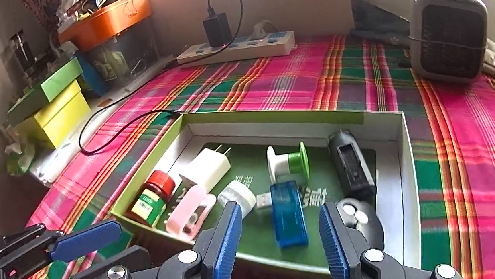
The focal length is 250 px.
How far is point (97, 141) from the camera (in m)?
0.352
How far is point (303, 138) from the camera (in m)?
0.246
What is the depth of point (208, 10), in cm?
44.3
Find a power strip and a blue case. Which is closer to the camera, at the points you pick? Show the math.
Power strip: at (276, 44), depth ≈ 42.4 cm
Blue case: at (289, 222), depth ≈ 17.0 cm
Comparison: 17.0 < 42.4
Closer: blue case
